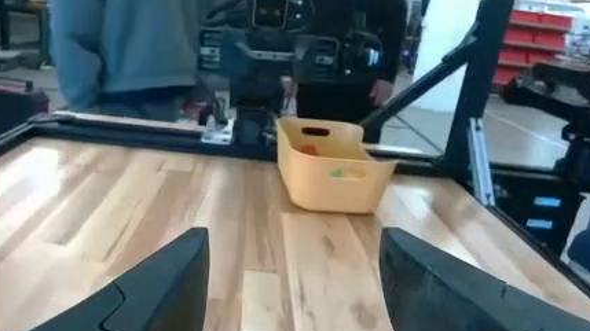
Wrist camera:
camera range to the point at <554, 245> - 84.5 cm
camera range to the point at <169, 191> - 58.3 cm
camera range to the point at <30, 213> - 47.3 cm
camera range to the point at <275, 217> - 55.3 cm
camera range to the point at <334, 264> - 46.4 cm
camera range to the point at <559, 77> - 80.7 cm
depth to the point at <136, 142> - 73.5 cm
